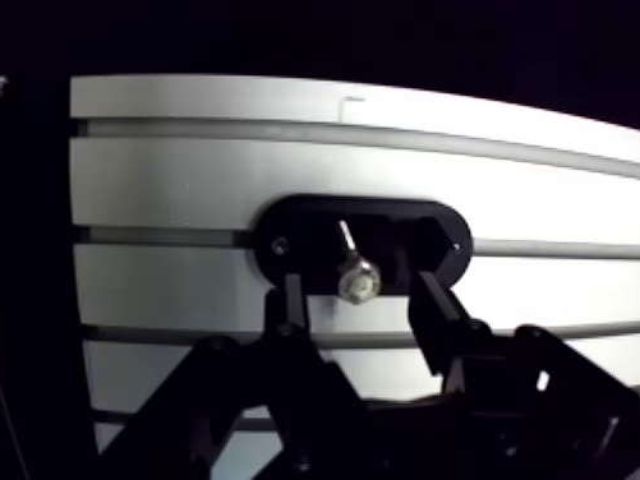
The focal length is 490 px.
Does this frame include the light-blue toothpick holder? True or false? false
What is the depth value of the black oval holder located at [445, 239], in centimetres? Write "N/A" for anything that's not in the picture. 22.9
